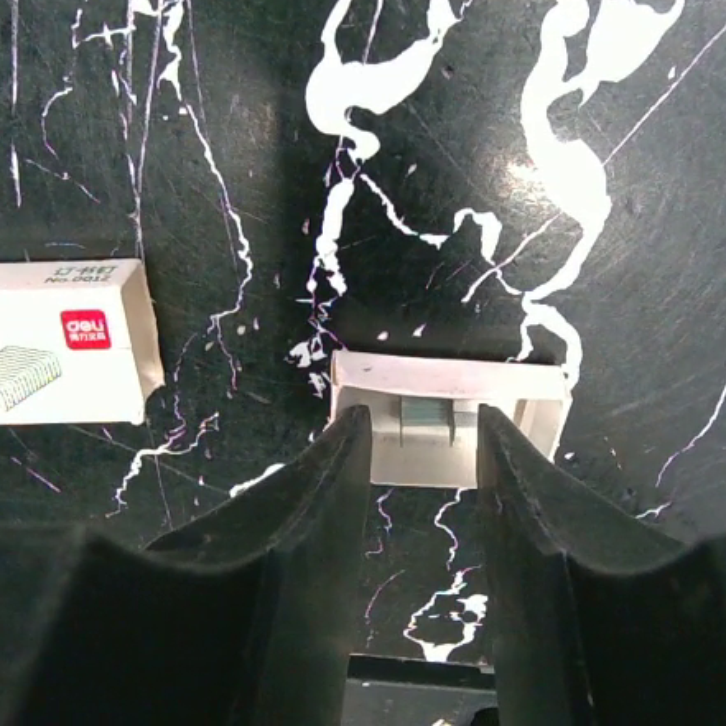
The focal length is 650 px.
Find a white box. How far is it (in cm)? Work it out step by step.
Pixel: (12, 343)
Edge pixels: (30, 263), (33, 421)
Size in pixels = √((33 - 30)² + (421 - 263)²) = 158 px
Real size ≈ 3.2 cm
Distance = focal length × real size / size in pixels = 650 × 3.2 / 158 = 13.2 cm
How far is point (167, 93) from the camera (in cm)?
11.7
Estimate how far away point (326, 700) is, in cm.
9.7
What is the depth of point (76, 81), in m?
0.12
